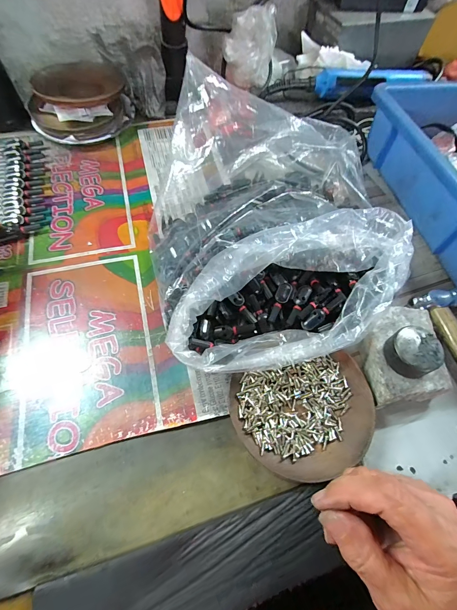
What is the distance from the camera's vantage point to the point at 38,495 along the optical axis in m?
0.216

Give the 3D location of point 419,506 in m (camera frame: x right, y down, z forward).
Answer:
(0.101, 0.106, 0.162)

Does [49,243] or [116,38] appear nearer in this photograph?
[49,243]

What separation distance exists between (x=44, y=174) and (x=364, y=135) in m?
0.421

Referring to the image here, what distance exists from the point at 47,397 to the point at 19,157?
30.0cm

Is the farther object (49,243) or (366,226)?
(49,243)

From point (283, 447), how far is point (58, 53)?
55.3 cm

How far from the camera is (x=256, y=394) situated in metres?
0.248

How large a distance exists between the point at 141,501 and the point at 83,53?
554 mm

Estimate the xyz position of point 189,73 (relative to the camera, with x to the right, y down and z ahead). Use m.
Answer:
(-0.035, -0.212, 0.281)

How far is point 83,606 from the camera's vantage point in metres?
0.183

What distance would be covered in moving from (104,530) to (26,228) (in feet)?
0.962

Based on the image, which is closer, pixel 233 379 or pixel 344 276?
pixel 233 379

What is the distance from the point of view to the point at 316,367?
266 millimetres

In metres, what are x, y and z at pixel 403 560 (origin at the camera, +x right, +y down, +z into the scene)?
(0.097, 0.141, 0.169)

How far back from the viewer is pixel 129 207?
14.21 inches

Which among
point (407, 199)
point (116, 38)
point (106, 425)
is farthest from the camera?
point (116, 38)

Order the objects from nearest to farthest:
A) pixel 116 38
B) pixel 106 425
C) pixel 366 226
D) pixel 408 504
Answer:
pixel 408 504
pixel 106 425
pixel 366 226
pixel 116 38

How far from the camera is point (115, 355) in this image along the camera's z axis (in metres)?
0.272

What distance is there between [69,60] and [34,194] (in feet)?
0.734

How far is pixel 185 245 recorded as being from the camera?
0.302m

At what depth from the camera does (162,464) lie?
235 mm

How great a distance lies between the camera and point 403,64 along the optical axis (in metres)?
0.478
